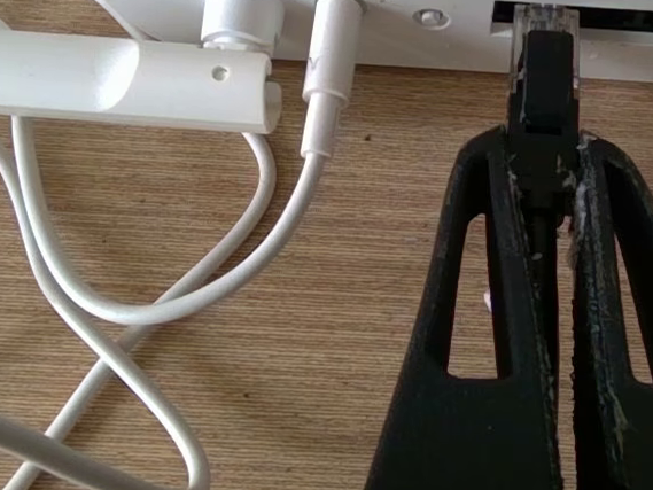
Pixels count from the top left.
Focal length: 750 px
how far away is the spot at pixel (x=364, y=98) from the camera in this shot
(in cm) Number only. 15.0
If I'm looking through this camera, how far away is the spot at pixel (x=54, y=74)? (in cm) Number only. 13.0
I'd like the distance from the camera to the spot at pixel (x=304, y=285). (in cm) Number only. 14.2
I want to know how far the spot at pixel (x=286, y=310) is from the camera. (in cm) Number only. 14.2
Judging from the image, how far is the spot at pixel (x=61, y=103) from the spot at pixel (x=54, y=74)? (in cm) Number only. 0.5
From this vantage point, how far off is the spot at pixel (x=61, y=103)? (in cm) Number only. 13.0
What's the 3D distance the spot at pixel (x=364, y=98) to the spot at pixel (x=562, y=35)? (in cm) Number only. 4.6
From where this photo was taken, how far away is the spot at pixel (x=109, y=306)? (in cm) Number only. 12.4
